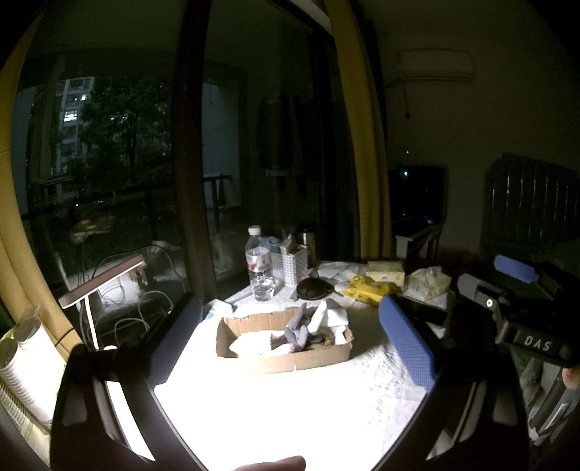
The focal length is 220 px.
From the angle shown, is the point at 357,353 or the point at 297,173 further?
the point at 297,173

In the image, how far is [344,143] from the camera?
117.1 cm

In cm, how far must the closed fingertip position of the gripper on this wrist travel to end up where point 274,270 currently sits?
62.2

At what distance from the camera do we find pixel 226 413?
27.5cm

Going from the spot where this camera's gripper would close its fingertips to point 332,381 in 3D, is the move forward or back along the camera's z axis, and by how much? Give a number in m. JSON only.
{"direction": "forward", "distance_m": 0.213}

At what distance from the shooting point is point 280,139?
0.906 m

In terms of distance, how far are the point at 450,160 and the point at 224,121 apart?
6.639 ft

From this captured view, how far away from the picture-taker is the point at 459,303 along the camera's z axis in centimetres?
53.1

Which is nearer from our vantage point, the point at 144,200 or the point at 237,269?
the point at 144,200

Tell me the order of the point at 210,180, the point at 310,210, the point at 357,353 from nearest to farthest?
the point at 357,353 < the point at 210,180 < the point at 310,210

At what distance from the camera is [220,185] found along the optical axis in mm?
678

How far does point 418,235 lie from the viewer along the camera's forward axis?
1.237 metres

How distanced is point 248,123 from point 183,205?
1.326 feet

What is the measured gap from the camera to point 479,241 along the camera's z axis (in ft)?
5.168

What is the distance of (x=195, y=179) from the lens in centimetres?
57.8

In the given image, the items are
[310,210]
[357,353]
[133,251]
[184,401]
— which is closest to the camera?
[184,401]

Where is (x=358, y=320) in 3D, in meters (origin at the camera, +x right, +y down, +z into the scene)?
(0.179, 0.223, 0.517)

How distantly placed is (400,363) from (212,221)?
2.094 ft

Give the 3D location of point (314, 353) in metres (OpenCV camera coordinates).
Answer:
(0.047, 0.218, 0.357)

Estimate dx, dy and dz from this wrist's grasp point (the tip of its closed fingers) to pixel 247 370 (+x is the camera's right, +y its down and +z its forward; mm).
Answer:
(-77, 225, 228)

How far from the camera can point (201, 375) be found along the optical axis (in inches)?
14.10

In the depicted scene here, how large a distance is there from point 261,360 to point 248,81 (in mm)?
913

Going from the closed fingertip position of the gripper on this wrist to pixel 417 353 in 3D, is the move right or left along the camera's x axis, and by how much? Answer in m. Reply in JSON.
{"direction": "right", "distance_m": 0.049}

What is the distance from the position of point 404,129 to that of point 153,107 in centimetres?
211.9

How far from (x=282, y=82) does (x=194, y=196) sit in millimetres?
735

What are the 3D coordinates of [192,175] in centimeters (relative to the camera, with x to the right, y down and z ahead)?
(-27.0, -16.2, 56.8)

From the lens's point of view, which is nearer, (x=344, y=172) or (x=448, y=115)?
(x=344, y=172)
